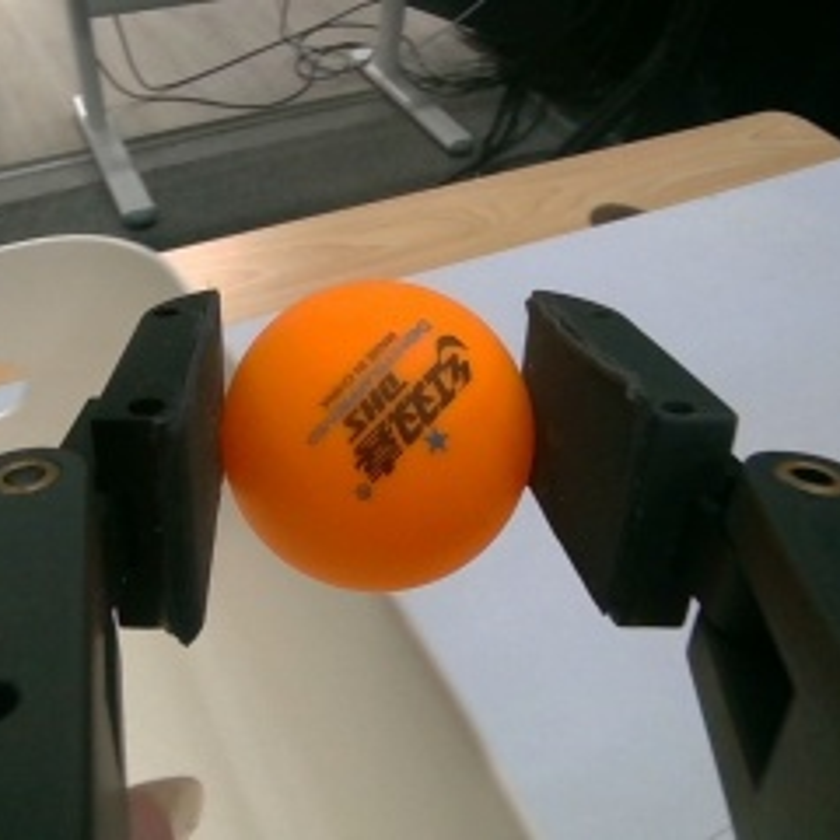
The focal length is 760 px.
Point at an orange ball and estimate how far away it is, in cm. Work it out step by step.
Position in the image: (379, 404)
Edge pixels: (376, 281), (376, 589)
Apparent size = 589 - 281 = 308 px
Real size: about 4.4 cm
Distance from the camera = focal length * real size / apparent size = 760 * 4.4 / 308 = 10.9 cm
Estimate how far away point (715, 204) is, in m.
0.518
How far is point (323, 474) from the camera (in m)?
0.101
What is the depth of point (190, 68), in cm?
206.9
